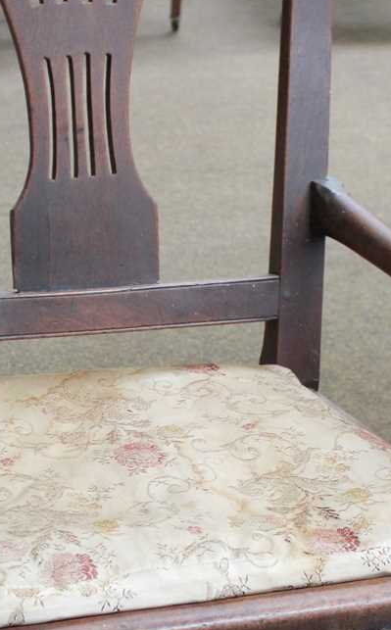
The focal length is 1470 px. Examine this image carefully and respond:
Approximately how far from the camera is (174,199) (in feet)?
9.61

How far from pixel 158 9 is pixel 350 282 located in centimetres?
178

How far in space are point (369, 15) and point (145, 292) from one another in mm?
3060

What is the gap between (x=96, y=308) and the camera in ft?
4.57

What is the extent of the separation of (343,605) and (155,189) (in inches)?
76.4

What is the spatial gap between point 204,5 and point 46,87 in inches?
116

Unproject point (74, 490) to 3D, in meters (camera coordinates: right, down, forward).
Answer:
(-0.10, 0.14, 1.18)

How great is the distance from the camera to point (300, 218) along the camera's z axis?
56.4 inches

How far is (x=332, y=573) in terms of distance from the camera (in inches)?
43.7

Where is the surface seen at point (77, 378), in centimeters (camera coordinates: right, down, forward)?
(-11, 6, 139)

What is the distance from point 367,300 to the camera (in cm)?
258

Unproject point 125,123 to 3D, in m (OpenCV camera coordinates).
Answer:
(-0.07, -0.18, 1.40)

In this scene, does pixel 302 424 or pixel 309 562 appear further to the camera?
pixel 302 424

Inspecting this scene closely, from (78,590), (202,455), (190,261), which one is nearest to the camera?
(78,590)

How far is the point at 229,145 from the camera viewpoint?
3.24 m

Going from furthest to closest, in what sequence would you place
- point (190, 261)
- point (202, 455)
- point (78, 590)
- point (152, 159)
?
point (152, 159)
point (190, 261)
point (202, 455)
point (78, 590)

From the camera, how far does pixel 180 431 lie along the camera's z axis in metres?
1.28

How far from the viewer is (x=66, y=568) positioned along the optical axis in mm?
1064

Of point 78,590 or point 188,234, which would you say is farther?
point 188,234

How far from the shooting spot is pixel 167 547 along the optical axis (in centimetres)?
110

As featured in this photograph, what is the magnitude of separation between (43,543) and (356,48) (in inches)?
122

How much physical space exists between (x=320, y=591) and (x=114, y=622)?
0.53 feet

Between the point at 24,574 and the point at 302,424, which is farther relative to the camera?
the point at 302,424
